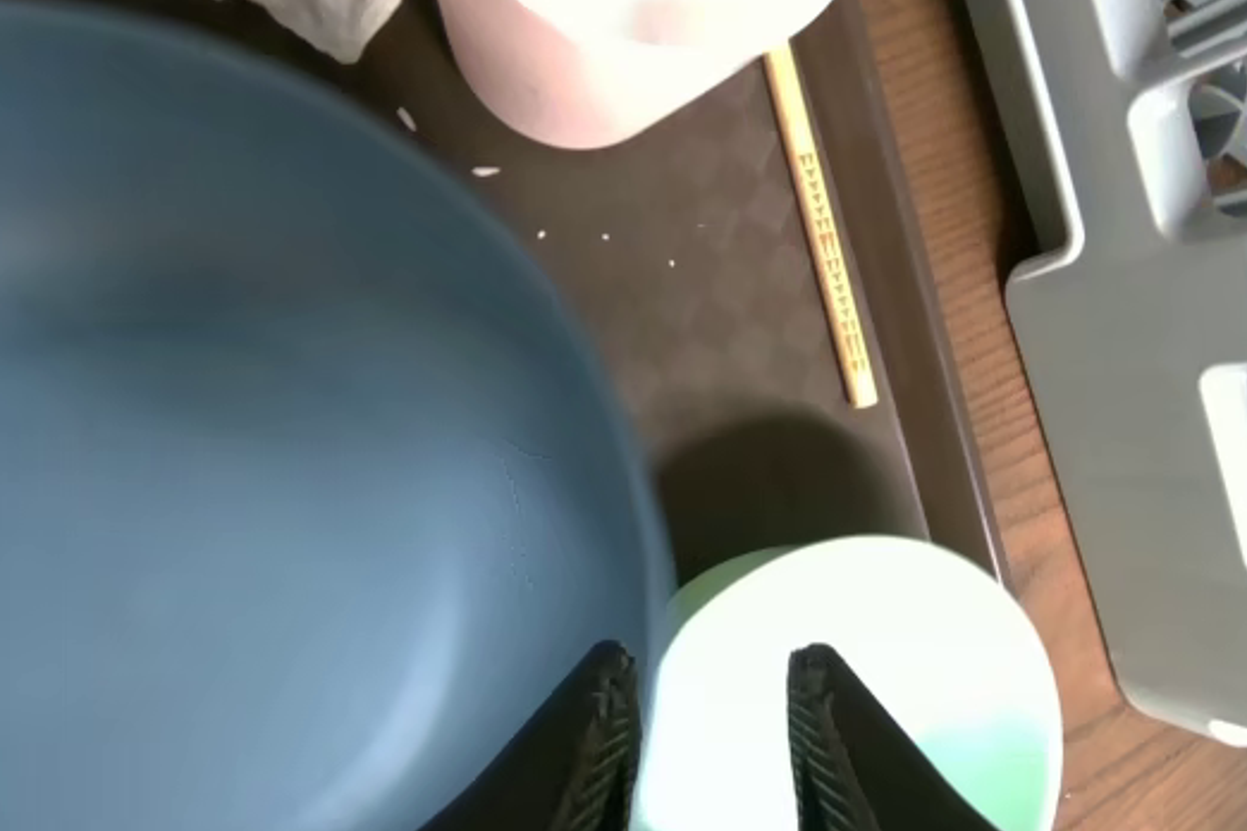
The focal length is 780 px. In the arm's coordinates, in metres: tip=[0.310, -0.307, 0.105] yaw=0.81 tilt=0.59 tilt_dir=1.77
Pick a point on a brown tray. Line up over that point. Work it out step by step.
Brown tray: pixel (787, 469)
Going straight down, the gripper lands at: (552, 550)
Gap right in the image ≈ 0.067 m
Gap up in the image ≈ 0.020 m
Image right, in the arm's axes = (cos(yaw), sin(yaw)) = (cos(0.81), sin(0.81)) = (0.689, 0.724)
Image up, in the arm's axes = (-sin(yaw), cos(yaw)) = (-0.724, 0.689)
Move = gap right * image right + gap up * image up = 0.067 * (0.689, 0.724) + 0.020 * (-0.724, 0.689) = (0.032, 0.062) m
Goal = tip + move = (0.310, -0.307) + (0.032, 0.062) = (0.342, -0.245) m
Length of the move = sqrt(0.032^2 + 0.062^2) = 0.070 m
Lined up already (within 0.02 m)? 0.070 >= 0.02, so no
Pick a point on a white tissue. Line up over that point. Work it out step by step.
White tissue: pixel (330, 13)
Going straight down, the gripper lands at: (552, 550)
Gap right in the image ≈ -0.051 m
Gap up in the image ≈ 0.121 m
Image right, in the arm's axes = (cos(yaw), sin(yaw)) = (cos(0.81), sin(0.81)) = (0.689, 0.724)
Image up, in the arm's axes = (-sin(yaw), cos(yaw)) = (-0.724, 0.689)
Move = gap right * image right + gap up * image up = -0.051 * (0.689, 0.724) + 0.121 * (-0.724, 0.689) = (-0.123, 0.046) m
Goal = tip + move = (0.310, -0.307) + (-0.123, 0.046) = (0.187, -0.261) m
Length of the move = sqrt((-0.123)^2 + 0.046^2) = 0.131 m
Lined up already (within 0.02 m)? 0.131 >= 0.02, so no
